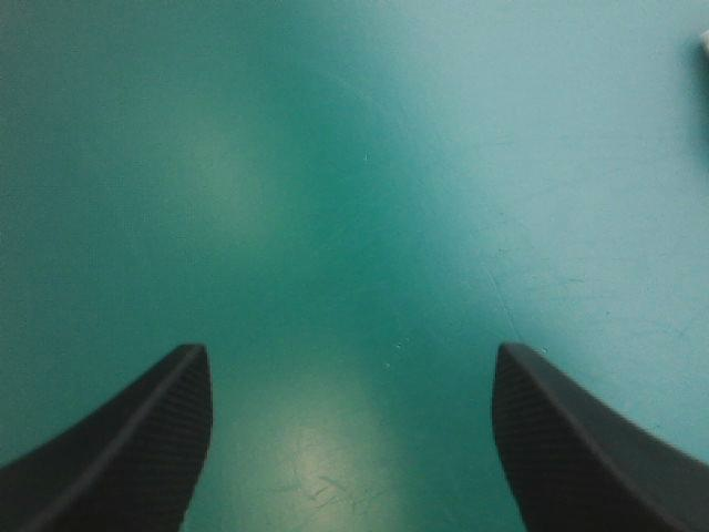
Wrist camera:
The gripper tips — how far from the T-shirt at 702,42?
roughly 32.2 cm
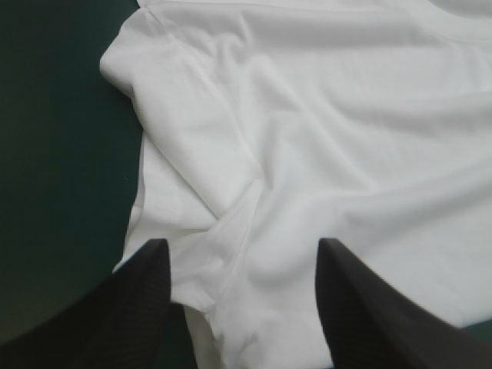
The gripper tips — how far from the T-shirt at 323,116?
roughly 16.8 cm
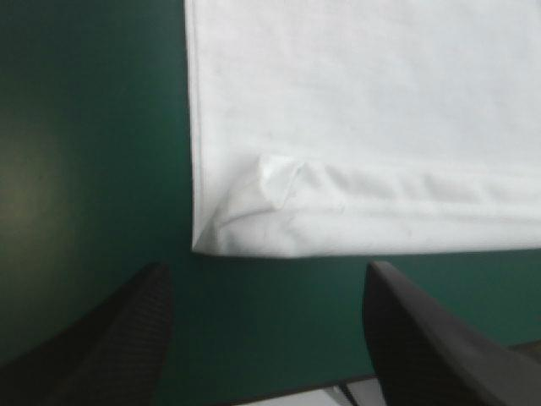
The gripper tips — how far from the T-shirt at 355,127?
roughly 8.0 cm
